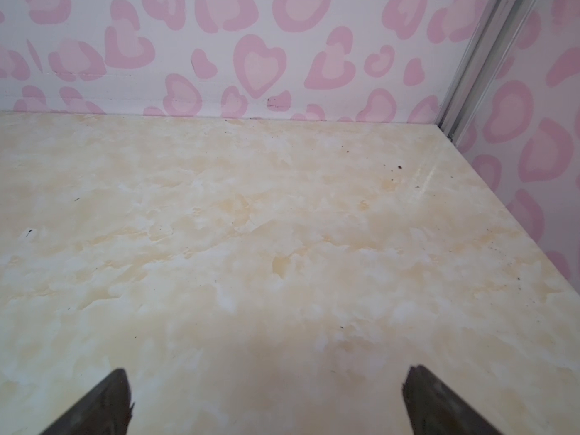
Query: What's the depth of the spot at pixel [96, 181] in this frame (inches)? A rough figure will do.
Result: 11 inches
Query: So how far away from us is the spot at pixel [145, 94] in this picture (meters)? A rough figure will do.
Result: 0.40 meters
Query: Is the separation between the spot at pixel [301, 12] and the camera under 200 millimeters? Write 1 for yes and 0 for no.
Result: 0
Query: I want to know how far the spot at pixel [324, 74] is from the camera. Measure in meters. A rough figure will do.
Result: 0.41 meters
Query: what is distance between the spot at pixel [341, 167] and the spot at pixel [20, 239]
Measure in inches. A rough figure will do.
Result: 13 inches
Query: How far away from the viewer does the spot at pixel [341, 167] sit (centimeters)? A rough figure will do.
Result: 34 centimeters
